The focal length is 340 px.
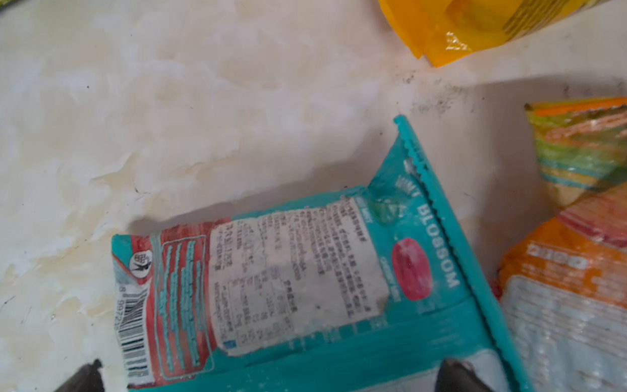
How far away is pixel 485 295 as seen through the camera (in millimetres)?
116

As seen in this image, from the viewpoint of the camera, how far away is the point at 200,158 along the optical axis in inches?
6.24

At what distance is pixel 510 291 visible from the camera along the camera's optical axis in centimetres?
13.3

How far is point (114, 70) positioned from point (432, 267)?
17.2 cm

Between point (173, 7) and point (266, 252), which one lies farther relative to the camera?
point (173, 7)

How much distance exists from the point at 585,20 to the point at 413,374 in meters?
0.170

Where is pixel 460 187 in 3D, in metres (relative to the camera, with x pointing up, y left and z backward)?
(0.004, -0.063, -0.160)

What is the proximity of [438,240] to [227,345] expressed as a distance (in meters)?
0.078

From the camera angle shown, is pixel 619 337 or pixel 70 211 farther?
pixel 70 211

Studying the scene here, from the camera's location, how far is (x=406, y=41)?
0.504 ft

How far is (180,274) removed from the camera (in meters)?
0.122

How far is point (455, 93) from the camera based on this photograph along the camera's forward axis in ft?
0.546

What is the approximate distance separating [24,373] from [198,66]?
0.160 metres

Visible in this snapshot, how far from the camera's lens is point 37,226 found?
15.3 centimetres

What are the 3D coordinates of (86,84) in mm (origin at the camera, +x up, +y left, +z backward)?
(56, 120, -163)

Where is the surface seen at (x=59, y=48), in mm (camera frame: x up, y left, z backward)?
(76, 139, -166)

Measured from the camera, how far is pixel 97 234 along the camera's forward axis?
0.153 m

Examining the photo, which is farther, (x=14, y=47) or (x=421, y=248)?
(x=14, y=47)

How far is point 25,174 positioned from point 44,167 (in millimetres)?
10

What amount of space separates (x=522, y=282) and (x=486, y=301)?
2.5 centimetres

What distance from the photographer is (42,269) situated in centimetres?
15.0
